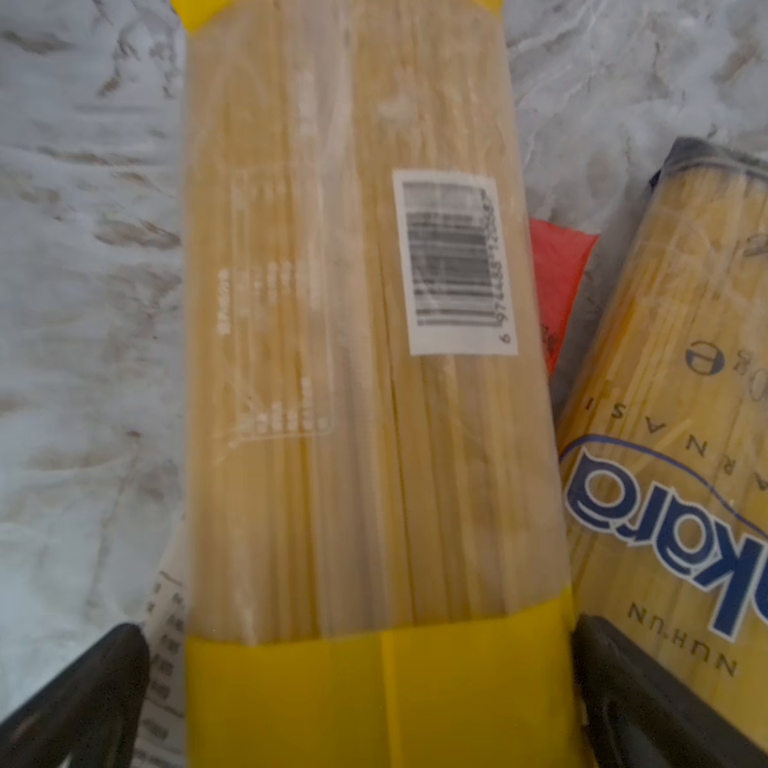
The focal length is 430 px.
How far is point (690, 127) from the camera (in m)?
0.16
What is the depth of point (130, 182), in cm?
13.6
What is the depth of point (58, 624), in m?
0.12
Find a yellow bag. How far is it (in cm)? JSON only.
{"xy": [354, 399], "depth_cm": 8.2}
